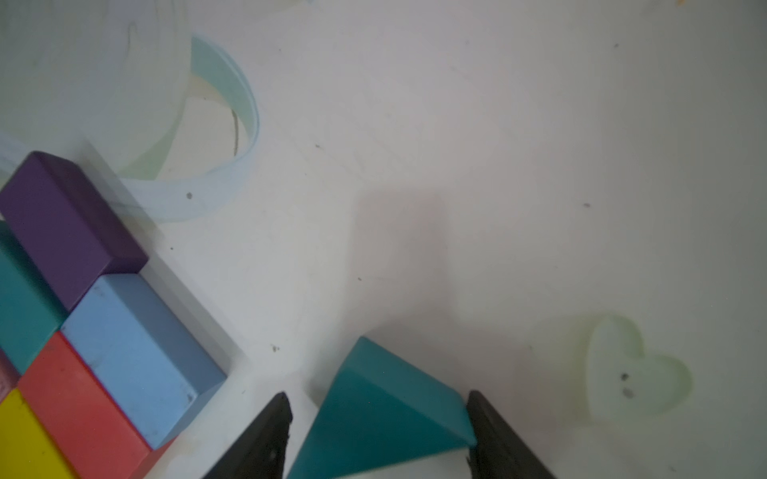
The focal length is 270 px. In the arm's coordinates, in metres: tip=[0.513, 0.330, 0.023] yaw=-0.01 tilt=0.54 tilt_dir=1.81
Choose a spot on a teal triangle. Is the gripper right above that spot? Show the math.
Teal triangle: pixel (392, 416)
Spot straight below the gripper: (378, 403)
Gap right in the image ≈ 0.007 m
Gap up in the image ≈ 0.005 m, ignoring height (the point only appears below the landing spot because of the viewpoint)
Image right, in the arm's axes = (cos(yaw), sin(yaw)) = (cos(-0.01), sin(-0.01)) = (1.000, -0.010)
Image up, in the arm's axes = (-sin(yaw), cos(yaw)) = (0.010, 1.000)
Move = gap right * image right + gap up * image up = 0.007 * (1.000, -0.010) + 0.005 * (0.010, 1.000) = (0.007, 0.005) m
Target = tip + move = (0.513, 0.330) + (0.007, 0.005) = (0.520, 0.335) m
Distance to move = sqrt(0.007^2 + 0.005^2) = 0.009 m
Lined up (within 0.02 m)? 0.009 < 0.02, so yes
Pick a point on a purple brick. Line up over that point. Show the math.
Purple brick: pixel (76, 240)
Spot straight below the gripper: (378, 403)
Gap right in the image ≈ -0.121 m
Gap up in the image ≈ 0.054 m
Image right, in the arm's axes = (cos(yaw), sin(yaw)) = (cos(-0.01), sin(-0.01)) = (1.000, -0.010)
Image up, in the arm's axes = (-sin(yaw), cos(yaw)) = (0.010, 1.000)
Move = gap right * image right + gap up * image up = -0.121 * (1.000, -0.010) + 0.054 * (0.010, 1.000) = (-0.120, 0.055) m
Target = tip + move = (0.513, 0.330) + (-0.120, 0.055) = (0.393, 0.385) m
Distance to move = sqrt((-0.120)^2 + 0.055^2) = 0.132 m
Lined up already (within 0.02 m)? 0.132 >= 0.02, so no
